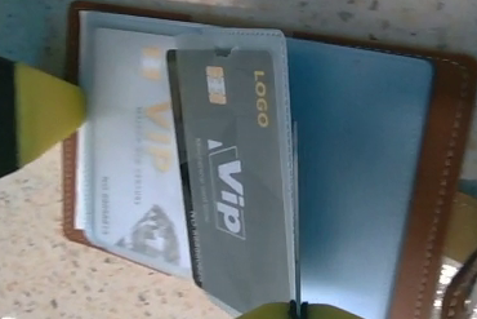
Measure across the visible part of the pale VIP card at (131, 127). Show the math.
Physical size ≈ 8.9 cm
Edges: (125, 31), (141, 261)
Apparent size = √((141 - 125)² + (261 - 31)²) = 231 px
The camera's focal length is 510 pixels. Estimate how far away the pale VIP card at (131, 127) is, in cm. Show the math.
Distance from the camera = focal length · physical size / apparent size = 510 · 8.9 / 231 = 19.6 cm
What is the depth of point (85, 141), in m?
0.202
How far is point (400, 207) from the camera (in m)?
0.157
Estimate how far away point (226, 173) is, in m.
0.151
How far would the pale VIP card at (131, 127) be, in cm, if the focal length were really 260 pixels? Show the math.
Distance from the camera = focal length · physical size / apparent size = 260 · 8.9 / 231 = 10.0 cm
